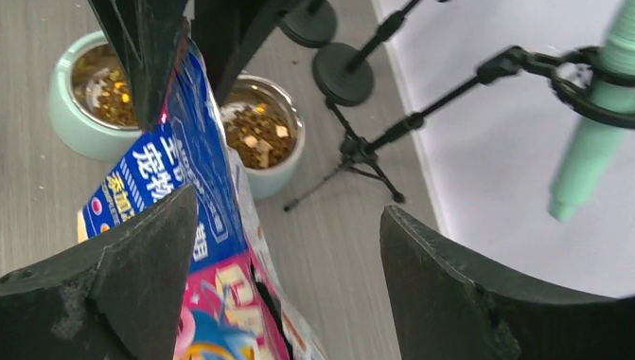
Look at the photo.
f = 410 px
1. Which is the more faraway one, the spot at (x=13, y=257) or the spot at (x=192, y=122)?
the spot at (x=13, y=257)
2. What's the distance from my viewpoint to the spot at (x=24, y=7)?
The camera is 455 mm from the spot at (x=24, y=7).
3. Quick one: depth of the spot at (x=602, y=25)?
I'd estimate 470 mm.
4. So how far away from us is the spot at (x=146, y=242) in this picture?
Estimated at 110 mm.
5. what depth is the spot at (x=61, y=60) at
Somewhere near 417 mm.
